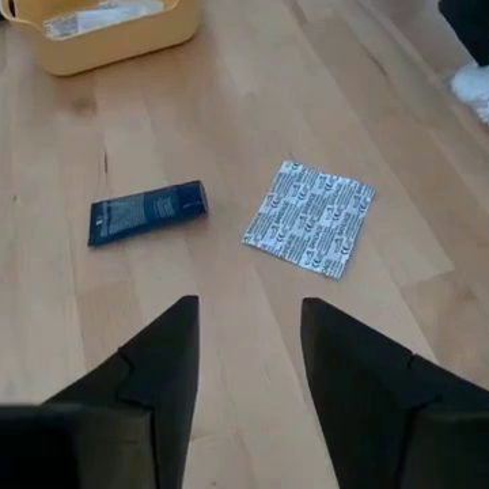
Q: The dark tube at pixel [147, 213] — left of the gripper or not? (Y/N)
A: Y.
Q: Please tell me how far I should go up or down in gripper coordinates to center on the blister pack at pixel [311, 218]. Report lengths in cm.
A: Down by 5.2 centimeters.
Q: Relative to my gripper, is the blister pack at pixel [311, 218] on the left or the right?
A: Right.
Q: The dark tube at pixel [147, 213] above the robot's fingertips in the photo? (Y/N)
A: Y.
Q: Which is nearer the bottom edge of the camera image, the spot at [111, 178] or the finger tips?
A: The finger tips.
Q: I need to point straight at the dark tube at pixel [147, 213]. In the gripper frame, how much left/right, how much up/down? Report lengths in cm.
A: Left by 6.6 centimeters, then down by 4.8 centimeters.
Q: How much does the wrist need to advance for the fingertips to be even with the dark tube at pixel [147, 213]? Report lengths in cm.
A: 24.8 centimeters.
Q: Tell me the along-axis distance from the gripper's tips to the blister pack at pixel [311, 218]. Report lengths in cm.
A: 24.9 centimeters.
